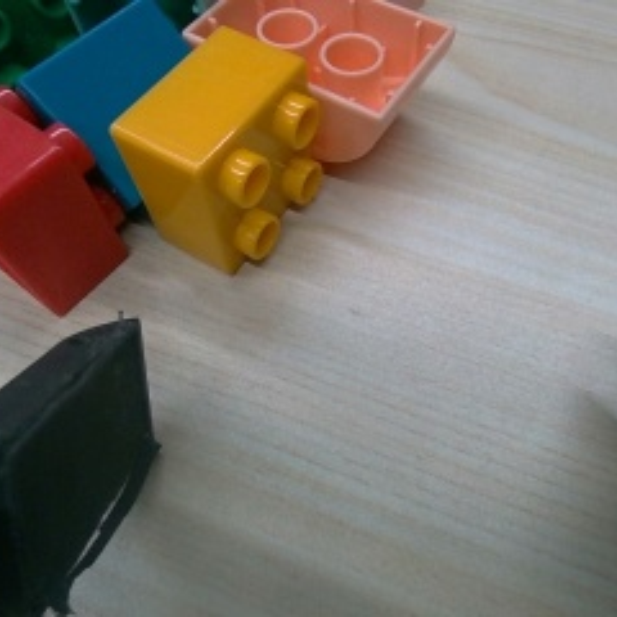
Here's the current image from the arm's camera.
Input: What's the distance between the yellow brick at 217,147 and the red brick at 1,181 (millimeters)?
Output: distance from the yellow brick at 217,147 to the red brick at 1,181 is roughly 34 mm
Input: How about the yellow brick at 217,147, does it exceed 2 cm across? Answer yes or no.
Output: yes
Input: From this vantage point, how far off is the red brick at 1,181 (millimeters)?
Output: The red brick at 1,181 is at a depth of 87 mm.
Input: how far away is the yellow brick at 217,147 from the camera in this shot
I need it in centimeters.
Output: The z-distance from the camera to the yellow brick at 217,147 is 8.9 cm.
